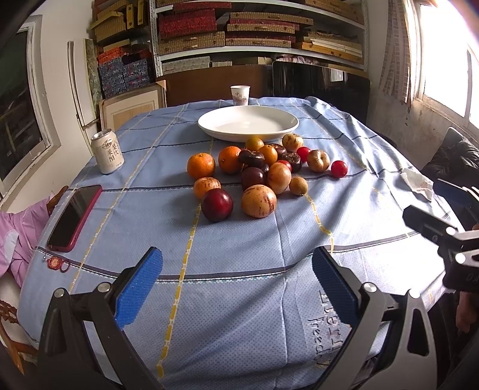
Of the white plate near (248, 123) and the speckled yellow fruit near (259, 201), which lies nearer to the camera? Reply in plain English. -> Of the white plate near (248, 123) and the speckled yellow fruit near (259, 201), the camera is closer to the speckled yellow fruit.
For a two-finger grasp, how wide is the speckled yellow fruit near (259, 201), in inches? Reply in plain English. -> The physical width of the speckled yellow fruit near (259, 201) comes out to 1.7 inches.
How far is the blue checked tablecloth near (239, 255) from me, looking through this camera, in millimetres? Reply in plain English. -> The depth of the blue checked tablecloth near (239, 255) is 183 millimetres.
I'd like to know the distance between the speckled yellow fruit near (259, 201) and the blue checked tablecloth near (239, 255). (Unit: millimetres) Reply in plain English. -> The vector from the speckled yellow fruit near (259, 201) to the blue checked tablecloth near (239, 255) has a length of 69 millimetres.
